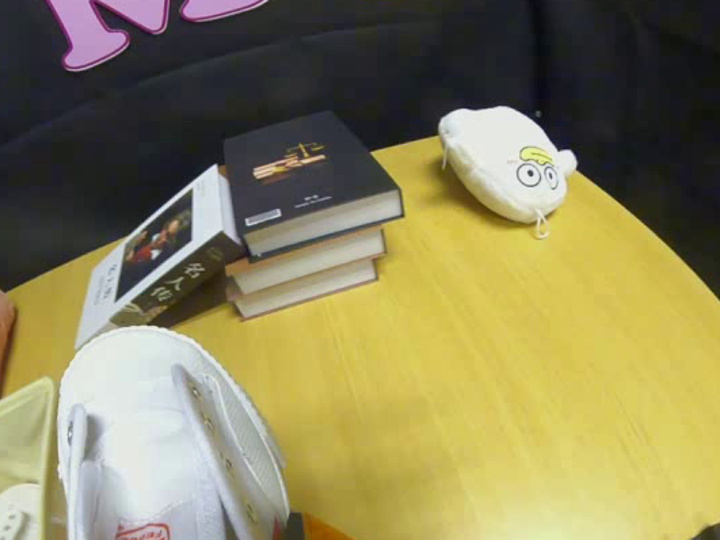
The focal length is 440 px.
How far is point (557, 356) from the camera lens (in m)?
0.405

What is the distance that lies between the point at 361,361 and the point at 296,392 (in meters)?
0.074

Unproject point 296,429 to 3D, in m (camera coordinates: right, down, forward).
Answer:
(-0.057, 0.169, 0.385)

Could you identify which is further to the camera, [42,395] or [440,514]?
[440,514]

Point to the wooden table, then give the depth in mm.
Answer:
(552, 409), 361 mm

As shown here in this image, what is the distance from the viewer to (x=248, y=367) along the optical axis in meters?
0.451

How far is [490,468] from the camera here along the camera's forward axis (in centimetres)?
32.7

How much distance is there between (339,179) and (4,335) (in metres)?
0.587

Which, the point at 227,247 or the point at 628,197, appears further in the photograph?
the point at 628,197

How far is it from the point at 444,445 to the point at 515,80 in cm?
92.7

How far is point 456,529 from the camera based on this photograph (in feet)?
0.950

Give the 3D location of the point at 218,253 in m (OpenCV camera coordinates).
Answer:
(-0.144, -0.023, 0.445)

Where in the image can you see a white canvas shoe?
[160,463]

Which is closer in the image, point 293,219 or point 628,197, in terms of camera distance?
point 293,219

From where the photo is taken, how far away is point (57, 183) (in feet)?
2.168

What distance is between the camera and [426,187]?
671mm

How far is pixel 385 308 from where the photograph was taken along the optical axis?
48.8 cm

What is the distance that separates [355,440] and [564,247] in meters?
0.372

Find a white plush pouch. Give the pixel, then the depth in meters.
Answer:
(506, 164), 0.525 meters

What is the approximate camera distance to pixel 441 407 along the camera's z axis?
381 mm
